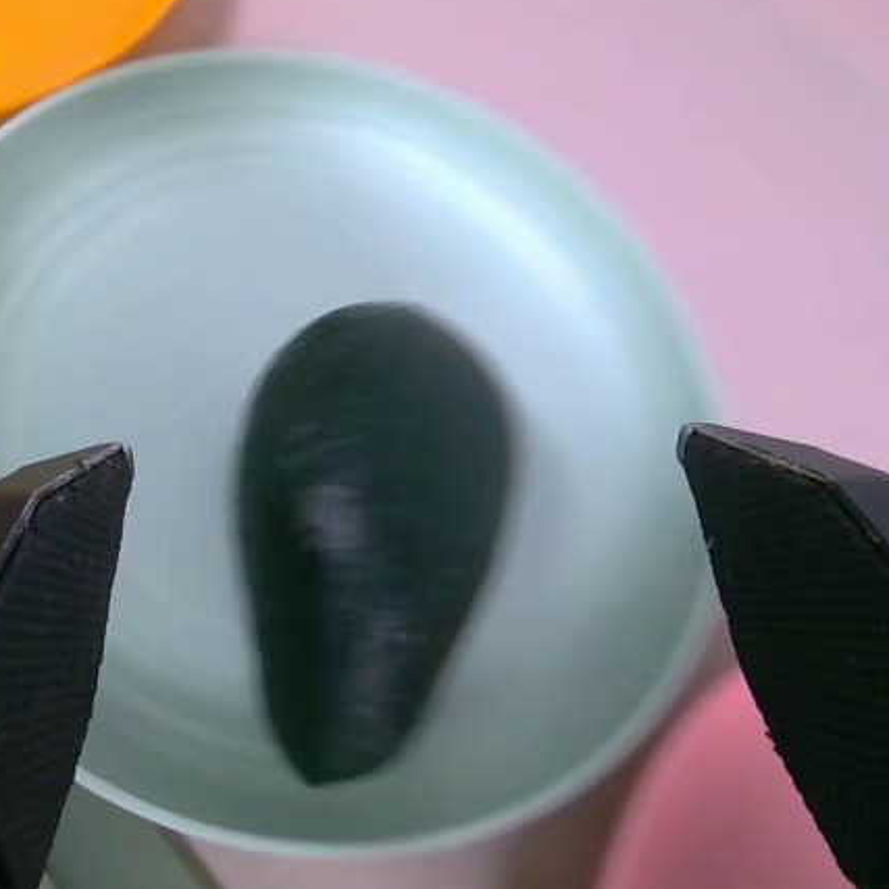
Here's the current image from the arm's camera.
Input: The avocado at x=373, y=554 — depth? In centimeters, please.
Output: 14.0 cm
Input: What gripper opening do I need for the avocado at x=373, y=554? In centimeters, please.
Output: 4.8 cm
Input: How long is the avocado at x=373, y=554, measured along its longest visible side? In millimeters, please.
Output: 88 mm
